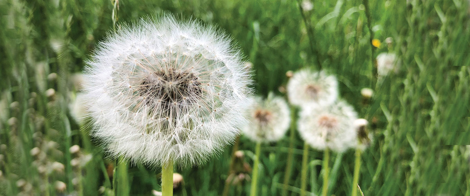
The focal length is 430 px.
<question>Tell me if the dandelion seed at (167, 91) would slide into a 9.3 cm opening without touching the sides.
A: No
B: Yes</question>
<answer>B: Yes</answer>
<question>The brown seed center at (170, 88) is how far from the camera?
A: 11 cm
B: 8 cm
C: 5 cm</question>
<answer>A: 11 cm</answer>
